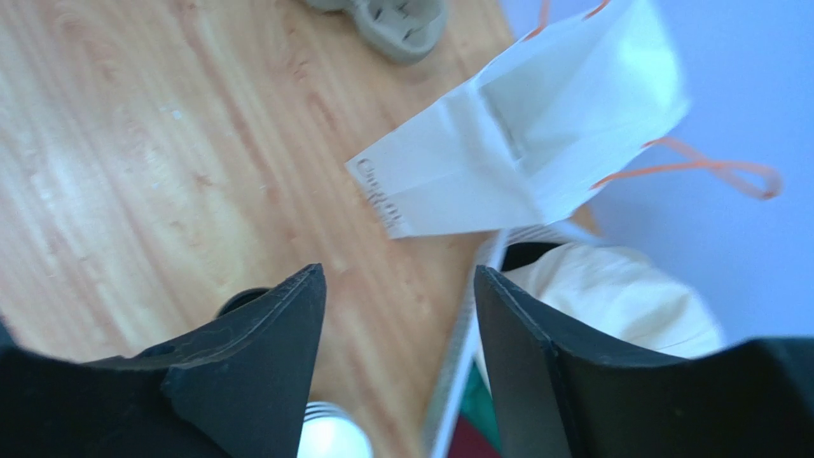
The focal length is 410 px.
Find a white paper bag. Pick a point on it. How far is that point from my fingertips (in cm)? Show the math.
Where the fingertips would meet: at (400, 274), depth ≈ 14.9 cm
White paper bag: at (493, 163), depth ≈ 28.7 cm
Ahead = object depth − fingertip depth = 28.7 − 14.9 = 13.8 cm
Right of the fingertips ≈ 6.4 cm
Down from the fingertips ≈ -6.2 cm
Distance = √(ahead² + right² + down²) = √(13.8² + 6.4² + (-6.2)²) = 16.4 cm
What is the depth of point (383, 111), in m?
0.534
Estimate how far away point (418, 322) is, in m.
0.528
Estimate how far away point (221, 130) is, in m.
0.453
